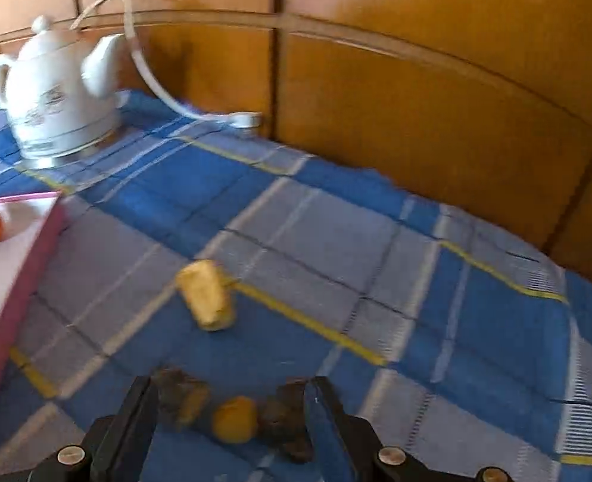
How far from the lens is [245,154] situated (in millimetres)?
425

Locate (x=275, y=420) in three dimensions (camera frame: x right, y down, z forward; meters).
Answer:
(-0.009, 0.096, 0.182)

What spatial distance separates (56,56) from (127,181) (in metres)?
0.189

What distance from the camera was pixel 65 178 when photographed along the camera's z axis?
1.187 feet

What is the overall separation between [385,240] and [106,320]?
252 mm

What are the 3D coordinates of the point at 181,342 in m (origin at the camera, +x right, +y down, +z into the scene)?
(-0.079, 0.070, 0.239)

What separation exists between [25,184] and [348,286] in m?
0.386

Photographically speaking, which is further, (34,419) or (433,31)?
(433,31)

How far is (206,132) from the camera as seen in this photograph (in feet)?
1.509

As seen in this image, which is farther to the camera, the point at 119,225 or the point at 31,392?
the point at 119,225

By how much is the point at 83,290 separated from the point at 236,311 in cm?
12.6

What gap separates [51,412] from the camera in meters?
0.178

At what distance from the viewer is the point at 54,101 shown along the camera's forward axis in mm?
338

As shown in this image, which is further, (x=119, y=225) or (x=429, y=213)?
(x=429, y=213)

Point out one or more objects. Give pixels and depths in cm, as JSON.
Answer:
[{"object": "small yellow fruit", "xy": [236, 420], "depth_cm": 18.6}, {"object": "pink-rimmed white tray", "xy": [24, 288], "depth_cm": 22.8}, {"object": "brown chunk", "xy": [185, 398], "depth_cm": 17.8}, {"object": "white kettle", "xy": [57, 100], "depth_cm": 33.9}, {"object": "yellow chunk", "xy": [207, 295], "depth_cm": 23.8}]

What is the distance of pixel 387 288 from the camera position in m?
0.300

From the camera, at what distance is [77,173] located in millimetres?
369

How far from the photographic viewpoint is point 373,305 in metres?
0.284
